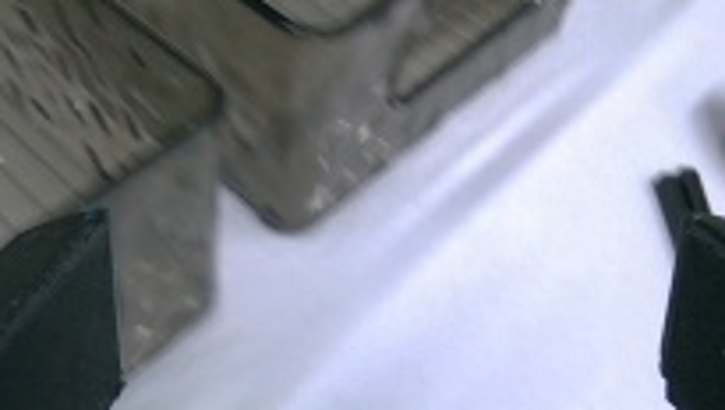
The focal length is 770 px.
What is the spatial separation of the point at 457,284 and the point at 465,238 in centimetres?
1.7

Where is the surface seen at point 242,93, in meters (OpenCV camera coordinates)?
(-0.030, -0.028, 0.191)

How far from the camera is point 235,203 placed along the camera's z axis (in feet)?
0.746

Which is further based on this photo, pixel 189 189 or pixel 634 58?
pixel 634 58

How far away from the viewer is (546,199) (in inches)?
9.72

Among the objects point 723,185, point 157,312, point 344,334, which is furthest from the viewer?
point 723,185

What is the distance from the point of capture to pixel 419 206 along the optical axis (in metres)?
0.237

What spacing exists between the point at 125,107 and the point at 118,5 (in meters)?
0.029

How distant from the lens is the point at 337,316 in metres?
0.211

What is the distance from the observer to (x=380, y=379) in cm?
20.2

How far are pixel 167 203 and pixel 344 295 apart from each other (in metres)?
0.076

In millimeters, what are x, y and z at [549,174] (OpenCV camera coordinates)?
(61, -10, 253)

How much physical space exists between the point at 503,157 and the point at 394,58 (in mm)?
75

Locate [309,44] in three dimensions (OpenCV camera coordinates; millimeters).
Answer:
(-11, -34, 163)

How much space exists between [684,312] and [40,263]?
75 millimetres

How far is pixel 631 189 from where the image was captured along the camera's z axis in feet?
0.837

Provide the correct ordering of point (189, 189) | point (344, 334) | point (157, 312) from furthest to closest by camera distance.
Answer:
point (344, 334)
point (157, 312)
point (189, 189)

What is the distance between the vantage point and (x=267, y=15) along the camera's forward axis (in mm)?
166

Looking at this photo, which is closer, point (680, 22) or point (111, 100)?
point (111, 100)

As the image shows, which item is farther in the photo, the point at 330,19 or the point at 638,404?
the point at 330,19

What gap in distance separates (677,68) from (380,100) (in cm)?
14.8

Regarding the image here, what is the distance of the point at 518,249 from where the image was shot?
0.233 metres

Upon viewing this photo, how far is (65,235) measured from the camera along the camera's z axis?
0.088 m
